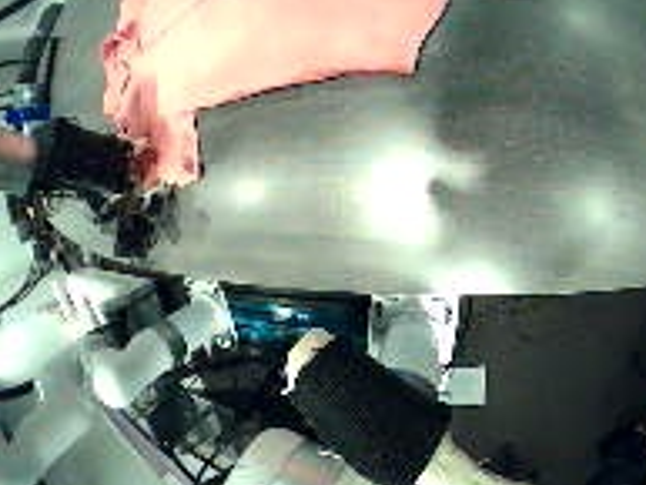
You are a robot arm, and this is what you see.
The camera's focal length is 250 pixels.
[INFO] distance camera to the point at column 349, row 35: 21.1cm
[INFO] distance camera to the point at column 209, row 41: 26.2cm
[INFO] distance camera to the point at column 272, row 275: 35.5cm
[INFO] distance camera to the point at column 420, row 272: 27.1cm
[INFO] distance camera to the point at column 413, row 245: 26.6cm
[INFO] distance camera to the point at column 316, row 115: 26.7cm
